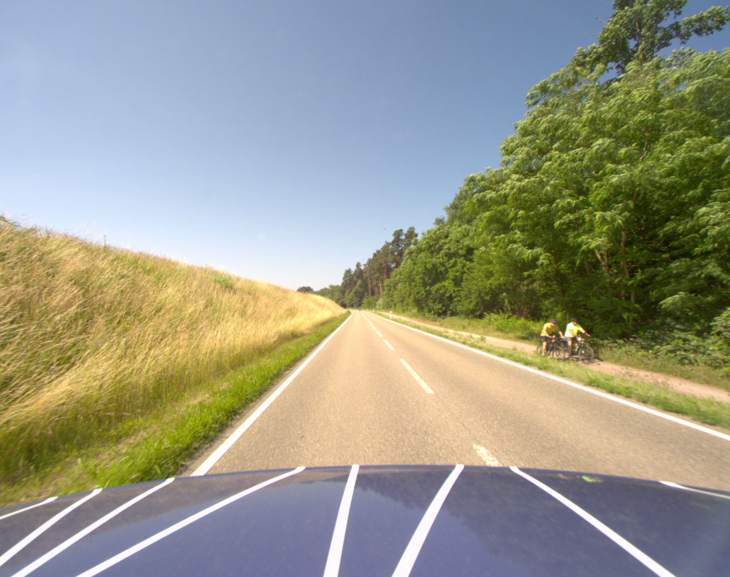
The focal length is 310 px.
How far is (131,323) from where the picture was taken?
7.35 meters

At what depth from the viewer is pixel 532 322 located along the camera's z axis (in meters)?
27.4

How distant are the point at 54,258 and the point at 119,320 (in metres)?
3.79

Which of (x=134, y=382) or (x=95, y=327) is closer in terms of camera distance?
(x=134, y=382)

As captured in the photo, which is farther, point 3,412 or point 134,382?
point 134,382

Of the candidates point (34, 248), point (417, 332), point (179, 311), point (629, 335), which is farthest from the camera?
point (417, 332)

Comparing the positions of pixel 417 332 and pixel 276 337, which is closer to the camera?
pixel 276 337

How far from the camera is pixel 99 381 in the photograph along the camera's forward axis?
4.48 meters

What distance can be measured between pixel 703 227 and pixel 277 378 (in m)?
13.0

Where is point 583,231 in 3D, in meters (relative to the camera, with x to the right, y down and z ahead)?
(7.80, -1.98, 11.49)

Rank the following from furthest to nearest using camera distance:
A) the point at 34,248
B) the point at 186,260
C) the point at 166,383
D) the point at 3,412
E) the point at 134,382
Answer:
the point at 186,260 > the point at 34,248 > the point at 166,383 > the point at 134,382 > the point at 3,412

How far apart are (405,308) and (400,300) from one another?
10.3 ft

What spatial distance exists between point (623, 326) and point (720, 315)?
9.20ft

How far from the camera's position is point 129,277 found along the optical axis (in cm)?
1035

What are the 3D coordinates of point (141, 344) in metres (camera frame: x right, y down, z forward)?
(-5.18, 1.30, 6.90)

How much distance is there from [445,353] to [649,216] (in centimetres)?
1327

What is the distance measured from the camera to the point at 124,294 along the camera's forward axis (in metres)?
9.41

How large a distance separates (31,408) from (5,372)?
122 centimetres

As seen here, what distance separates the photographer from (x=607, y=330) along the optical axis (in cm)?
1366

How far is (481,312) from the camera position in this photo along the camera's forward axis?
32.1 meters

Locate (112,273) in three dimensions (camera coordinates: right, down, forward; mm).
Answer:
(-7893, -445, 9445)

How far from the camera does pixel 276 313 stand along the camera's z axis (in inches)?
825

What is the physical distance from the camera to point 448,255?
124 ft
